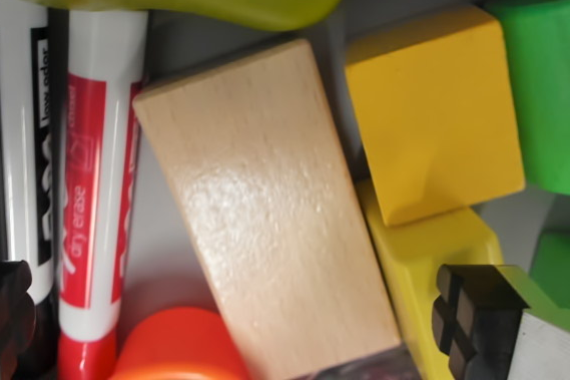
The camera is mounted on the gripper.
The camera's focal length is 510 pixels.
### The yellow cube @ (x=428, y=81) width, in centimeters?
3.3cm

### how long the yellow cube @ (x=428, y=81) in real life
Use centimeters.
4.7cm

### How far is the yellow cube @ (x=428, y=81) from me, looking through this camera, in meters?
0.109m

